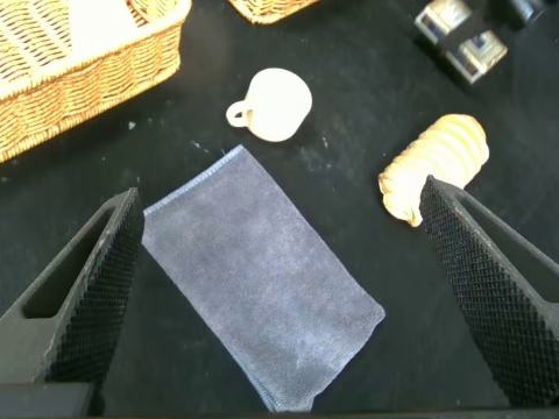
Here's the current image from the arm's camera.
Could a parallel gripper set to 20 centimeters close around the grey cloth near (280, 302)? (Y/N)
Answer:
Y.
